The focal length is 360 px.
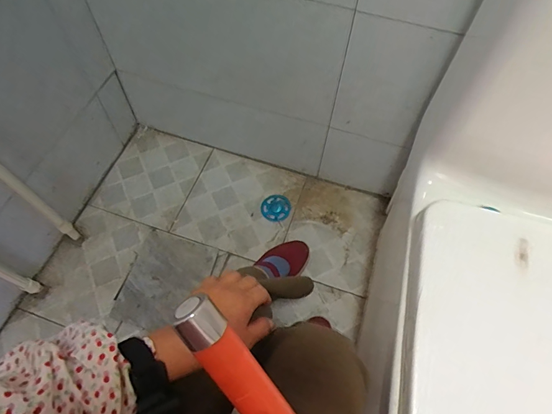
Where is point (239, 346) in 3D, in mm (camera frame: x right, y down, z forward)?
(-25, 93, 242)

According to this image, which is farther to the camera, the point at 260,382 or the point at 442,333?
the point at 442,333

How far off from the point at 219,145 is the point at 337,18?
56.1 centimetres

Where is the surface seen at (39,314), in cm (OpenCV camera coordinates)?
(-58.9, 26.9, 90.4)

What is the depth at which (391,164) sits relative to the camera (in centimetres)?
90.7

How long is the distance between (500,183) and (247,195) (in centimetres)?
60.8

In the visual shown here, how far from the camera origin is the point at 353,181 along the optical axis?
3.363 feet

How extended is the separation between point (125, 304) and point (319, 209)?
0.561 meters

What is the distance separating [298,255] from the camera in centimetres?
87.9

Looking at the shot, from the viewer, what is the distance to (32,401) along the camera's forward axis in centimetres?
26.8

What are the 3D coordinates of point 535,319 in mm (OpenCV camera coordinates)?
(329, 142, 460)

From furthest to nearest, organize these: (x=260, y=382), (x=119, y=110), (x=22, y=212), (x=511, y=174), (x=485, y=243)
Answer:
(x=119, y=110) → (x=22, y=212) → (x=511, y=174) → (x=485, y=243) → (x=260, y=382)

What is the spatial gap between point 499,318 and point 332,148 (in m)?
0.582

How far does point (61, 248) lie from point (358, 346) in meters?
0.784

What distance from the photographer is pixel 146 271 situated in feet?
3.016

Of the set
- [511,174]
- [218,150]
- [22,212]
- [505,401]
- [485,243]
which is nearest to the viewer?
[505,401]

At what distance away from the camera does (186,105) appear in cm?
101.9

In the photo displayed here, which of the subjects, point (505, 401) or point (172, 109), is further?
point (172, 109)

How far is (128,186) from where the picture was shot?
1.000 m

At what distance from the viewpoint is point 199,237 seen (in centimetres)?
94.8

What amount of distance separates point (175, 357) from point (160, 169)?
0.731 meters

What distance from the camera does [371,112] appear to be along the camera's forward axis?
0.808 m

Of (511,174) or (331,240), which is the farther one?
(331,240)
